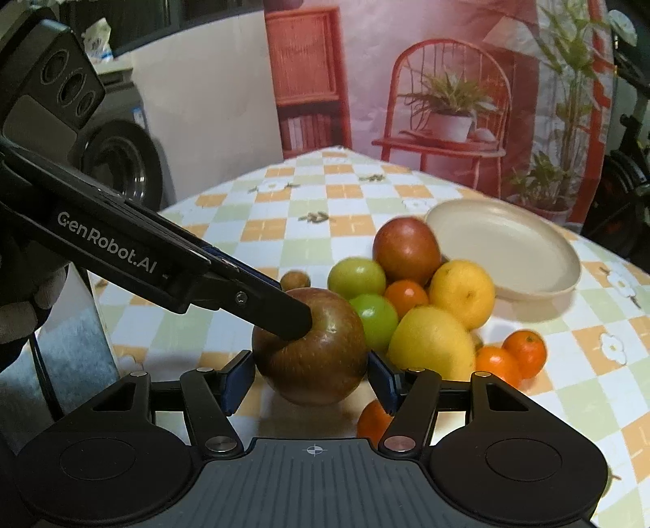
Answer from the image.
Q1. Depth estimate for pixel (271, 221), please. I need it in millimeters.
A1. ~393 millimeters

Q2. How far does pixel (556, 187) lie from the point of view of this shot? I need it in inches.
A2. ~32.1 inches

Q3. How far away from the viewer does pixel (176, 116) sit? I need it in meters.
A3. ~1.065 meters

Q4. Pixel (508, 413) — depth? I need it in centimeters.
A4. ~5.9 centimeters

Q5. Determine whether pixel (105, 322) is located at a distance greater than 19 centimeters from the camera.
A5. yes

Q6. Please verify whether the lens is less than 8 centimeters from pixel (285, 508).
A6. yes

